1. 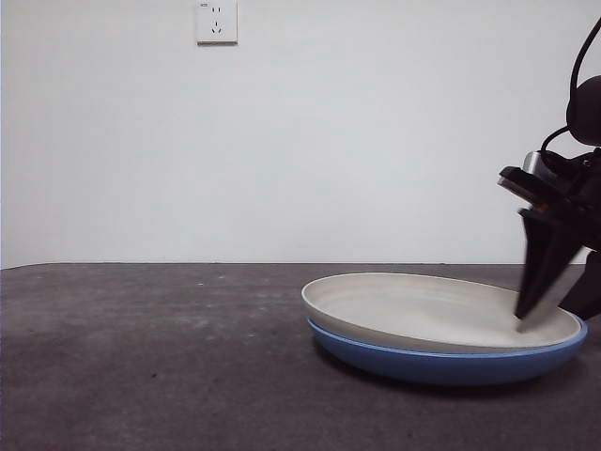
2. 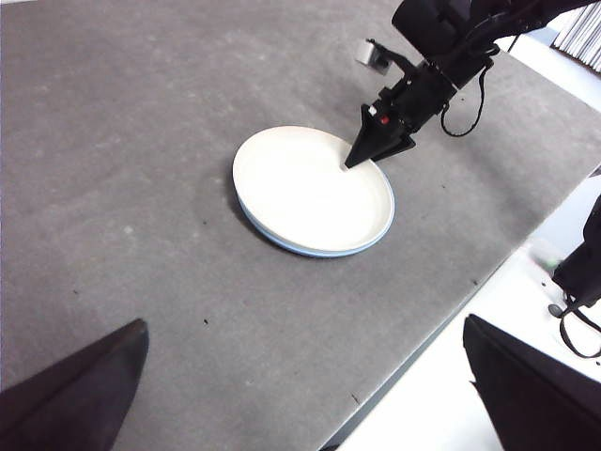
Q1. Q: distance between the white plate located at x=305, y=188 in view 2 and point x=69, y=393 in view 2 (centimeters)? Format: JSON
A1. {"value_cm": 46.3}

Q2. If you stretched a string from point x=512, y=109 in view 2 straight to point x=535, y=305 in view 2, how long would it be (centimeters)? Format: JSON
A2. {"value_cm": 45.0}

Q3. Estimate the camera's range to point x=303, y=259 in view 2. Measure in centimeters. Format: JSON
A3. {"value_cm": 48.4}

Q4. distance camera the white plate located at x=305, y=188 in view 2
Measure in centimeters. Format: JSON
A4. {"value_cm": 54.1}

